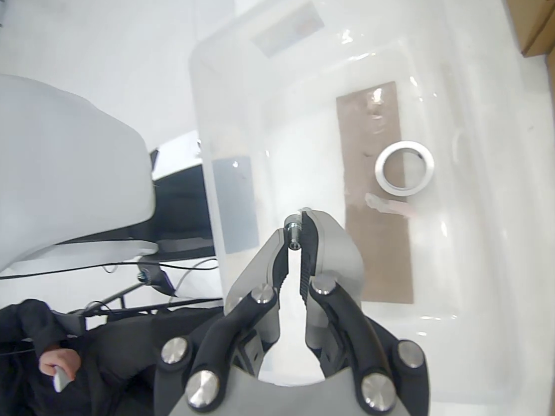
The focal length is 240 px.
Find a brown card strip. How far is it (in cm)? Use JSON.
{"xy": [379, 256], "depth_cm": 23.9}
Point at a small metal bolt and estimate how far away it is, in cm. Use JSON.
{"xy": [293, 235], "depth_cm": 12.3}
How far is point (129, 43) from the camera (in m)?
1.494
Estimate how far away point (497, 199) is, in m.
0.198
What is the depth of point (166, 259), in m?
0.835
